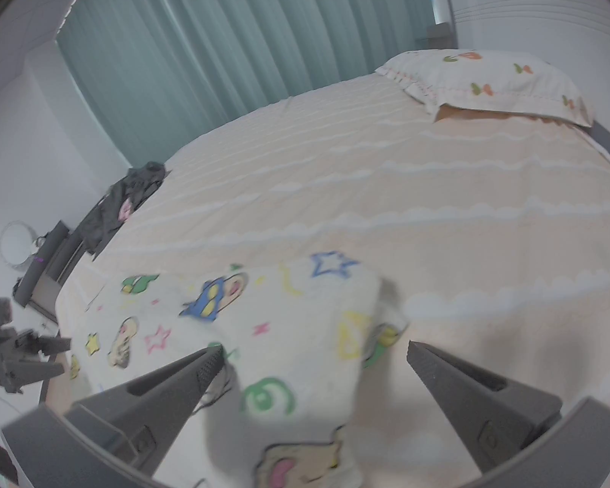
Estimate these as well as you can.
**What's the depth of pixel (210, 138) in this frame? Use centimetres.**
It's roughly 98.6 cm from the lens.

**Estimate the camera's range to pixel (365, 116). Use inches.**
Looks like 13.5 in.

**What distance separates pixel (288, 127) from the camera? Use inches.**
Somewhere near 18.3 in.

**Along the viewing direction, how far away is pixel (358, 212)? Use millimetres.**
175 mm.

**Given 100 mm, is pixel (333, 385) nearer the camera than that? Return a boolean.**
True

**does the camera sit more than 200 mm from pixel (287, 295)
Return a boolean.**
False

